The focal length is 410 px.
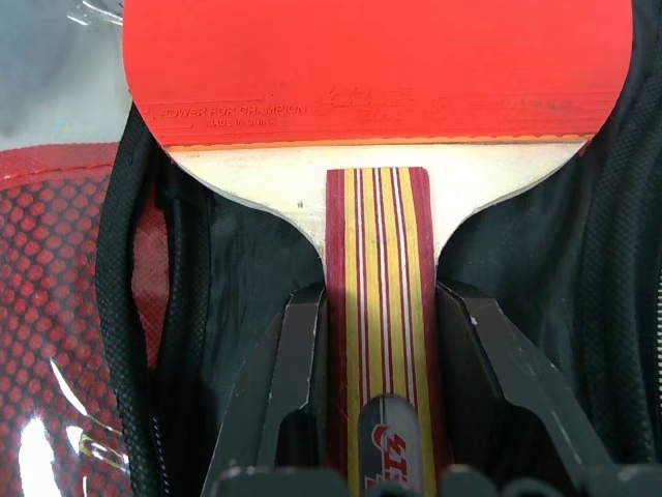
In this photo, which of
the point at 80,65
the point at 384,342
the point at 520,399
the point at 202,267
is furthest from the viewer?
the point at 80,65

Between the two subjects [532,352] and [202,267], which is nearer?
[532,352]

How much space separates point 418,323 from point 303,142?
0.054 m

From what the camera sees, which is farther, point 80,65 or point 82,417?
point 80,65

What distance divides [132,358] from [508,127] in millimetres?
108

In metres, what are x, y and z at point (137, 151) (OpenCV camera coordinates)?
(-0.056, -0.028, 0.119)

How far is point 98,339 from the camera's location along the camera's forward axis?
0.345ft

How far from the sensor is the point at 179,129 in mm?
108

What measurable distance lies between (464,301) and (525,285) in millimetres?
44

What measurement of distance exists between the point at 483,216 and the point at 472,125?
0.026 metres

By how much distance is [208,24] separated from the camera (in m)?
0.111

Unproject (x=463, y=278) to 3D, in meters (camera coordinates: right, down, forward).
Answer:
(0.037, 0.008, 0.110)

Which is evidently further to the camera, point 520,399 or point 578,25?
point 578,25

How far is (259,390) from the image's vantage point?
0.062m

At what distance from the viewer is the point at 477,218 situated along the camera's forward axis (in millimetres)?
114

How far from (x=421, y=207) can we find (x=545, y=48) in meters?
0.058

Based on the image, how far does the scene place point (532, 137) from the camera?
0.104 metres

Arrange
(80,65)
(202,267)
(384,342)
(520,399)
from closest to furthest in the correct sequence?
1. (520,399)
2. (384,342)
3. (202,267)
4. (80,65)

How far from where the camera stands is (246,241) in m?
0.118

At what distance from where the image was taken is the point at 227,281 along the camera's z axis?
11.6 cm

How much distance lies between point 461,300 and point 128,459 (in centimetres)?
7.8

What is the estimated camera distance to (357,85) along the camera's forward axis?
0.108m

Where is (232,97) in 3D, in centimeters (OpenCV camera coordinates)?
(-2.5, -4.0, 10.9)
